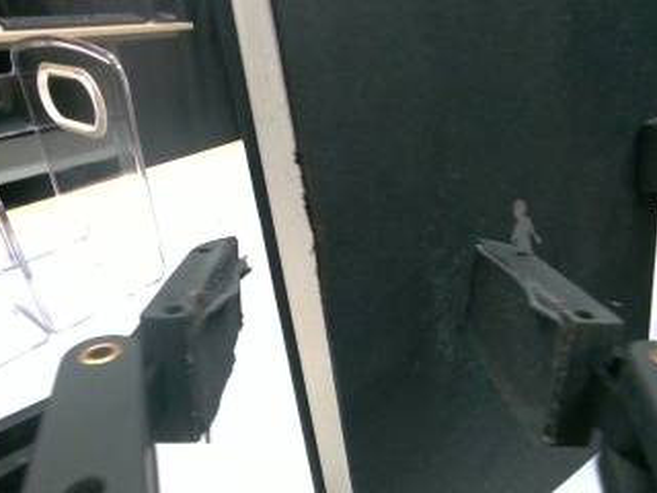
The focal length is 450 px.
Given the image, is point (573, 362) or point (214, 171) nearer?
point (573, 362)

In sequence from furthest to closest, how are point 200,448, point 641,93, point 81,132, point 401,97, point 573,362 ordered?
point 81,132 → point 200,448 → point 641,93 → point 401,97 → point 573,362

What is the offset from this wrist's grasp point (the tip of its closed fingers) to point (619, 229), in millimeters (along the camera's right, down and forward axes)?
(90, -13, 35)

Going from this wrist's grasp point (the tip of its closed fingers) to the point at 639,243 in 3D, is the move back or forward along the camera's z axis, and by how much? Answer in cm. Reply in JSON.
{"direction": "forward", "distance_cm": 4.8}

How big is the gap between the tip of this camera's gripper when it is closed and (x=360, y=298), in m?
0.024

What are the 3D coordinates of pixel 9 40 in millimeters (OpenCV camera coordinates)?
(-896, -579, 1212)

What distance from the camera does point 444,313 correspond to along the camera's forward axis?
102 mm

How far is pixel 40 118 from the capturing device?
0.315 metres

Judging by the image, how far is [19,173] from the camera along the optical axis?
1.602m

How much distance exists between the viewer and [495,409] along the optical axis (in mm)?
122

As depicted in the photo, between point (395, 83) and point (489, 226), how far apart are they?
0.041 metres

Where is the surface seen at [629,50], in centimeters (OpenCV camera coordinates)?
(8.4, -5.5, 12.6)

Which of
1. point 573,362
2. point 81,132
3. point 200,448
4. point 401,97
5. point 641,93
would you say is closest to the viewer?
point 573,362

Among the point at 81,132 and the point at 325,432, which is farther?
the point at 81,132

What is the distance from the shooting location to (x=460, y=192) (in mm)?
98

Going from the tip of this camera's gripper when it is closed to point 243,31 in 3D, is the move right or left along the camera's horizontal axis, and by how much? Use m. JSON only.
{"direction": "left", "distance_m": 0.020}

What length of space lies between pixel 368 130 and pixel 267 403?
0.548 feet

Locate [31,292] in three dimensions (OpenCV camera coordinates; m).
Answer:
(-0.161, 0.025, 0.235)

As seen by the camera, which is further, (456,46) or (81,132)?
(81,132)

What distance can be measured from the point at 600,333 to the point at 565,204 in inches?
2.68

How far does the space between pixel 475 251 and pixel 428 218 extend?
0.017 m

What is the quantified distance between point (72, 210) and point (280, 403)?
252mm

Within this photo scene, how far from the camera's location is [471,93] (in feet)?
0.310

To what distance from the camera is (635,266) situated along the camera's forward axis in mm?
164

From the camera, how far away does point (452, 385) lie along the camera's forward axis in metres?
0.108

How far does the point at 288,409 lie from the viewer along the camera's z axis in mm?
211
